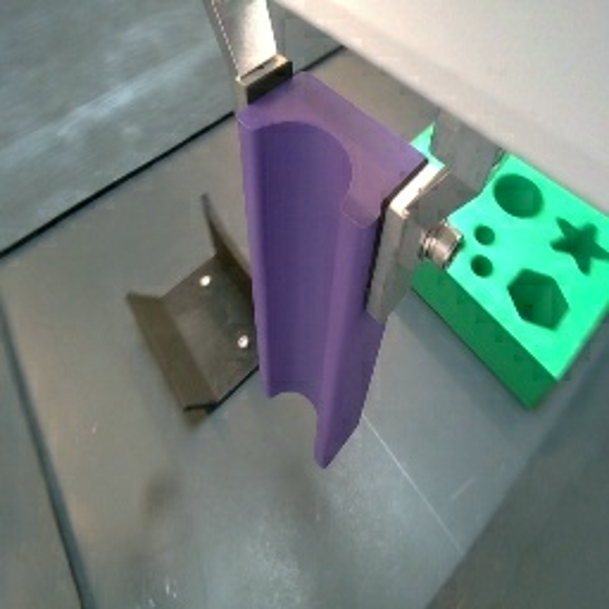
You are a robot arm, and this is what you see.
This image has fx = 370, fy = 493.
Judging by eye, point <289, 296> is 19.4 cm from the camera.
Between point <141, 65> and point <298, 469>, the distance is 44.4 cm.
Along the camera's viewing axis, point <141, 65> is 49.7 cm out.
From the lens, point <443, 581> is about 28.6 cm away.
